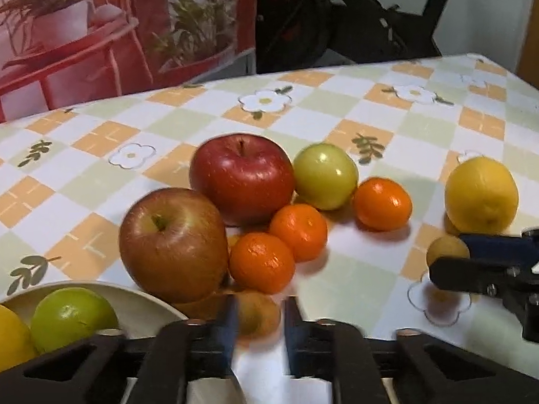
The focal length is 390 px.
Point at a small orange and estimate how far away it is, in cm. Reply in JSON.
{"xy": [261, 262], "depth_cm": 21.9}
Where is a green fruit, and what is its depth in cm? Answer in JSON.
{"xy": [70, 312], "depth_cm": 17.6}
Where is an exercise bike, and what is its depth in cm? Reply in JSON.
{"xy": [298, 19], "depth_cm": 131.1}
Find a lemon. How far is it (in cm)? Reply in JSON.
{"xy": [480, 190], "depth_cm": 23.0}
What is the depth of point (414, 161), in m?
0.336
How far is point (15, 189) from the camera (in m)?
0.328
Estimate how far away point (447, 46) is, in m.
1.316
